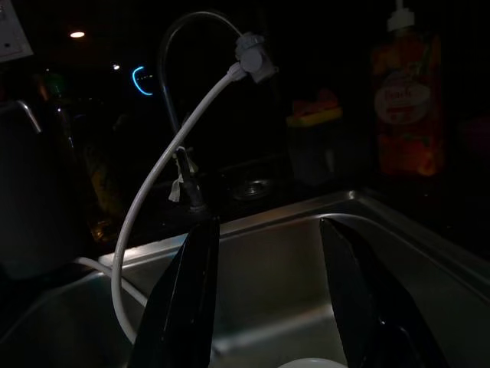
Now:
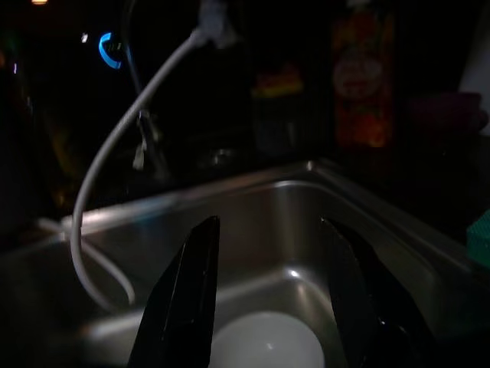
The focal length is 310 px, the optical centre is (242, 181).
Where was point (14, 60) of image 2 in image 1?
[58, 103]
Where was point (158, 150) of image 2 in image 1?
[194, 182]
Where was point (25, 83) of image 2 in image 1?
[67, 124]
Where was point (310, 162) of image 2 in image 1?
[352, 191]
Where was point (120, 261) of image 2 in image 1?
hidden
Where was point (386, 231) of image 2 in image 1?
[451, 277]
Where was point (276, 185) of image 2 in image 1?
[316, 216]
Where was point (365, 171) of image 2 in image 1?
[417, 204]
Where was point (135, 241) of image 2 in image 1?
hidden
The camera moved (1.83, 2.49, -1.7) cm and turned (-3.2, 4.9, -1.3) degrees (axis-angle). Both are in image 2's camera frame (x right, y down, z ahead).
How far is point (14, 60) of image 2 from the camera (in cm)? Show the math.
Match in image 1: (58, 103)
Lens distortion: small
Corrected for the turn = (58, 103) rotated by (3.2, -4.9, 1.3) degrees = (19, 74)
Shift in y = 74 - 60 = 14 px
Pixels from centre = 74 - 181 = -107 px
Depth = (focal length * move down - pixels from centre * move ahead) / shift = (310 * 2.49 - (-107) * (-1.7)) / 14 = (771.9 - 181.9) / 14 = 590 / 14 = 42.1 cm
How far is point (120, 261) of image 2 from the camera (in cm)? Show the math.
Match in image 1: hidden, so can't triangulate
Depth ≈ 48.5 cm
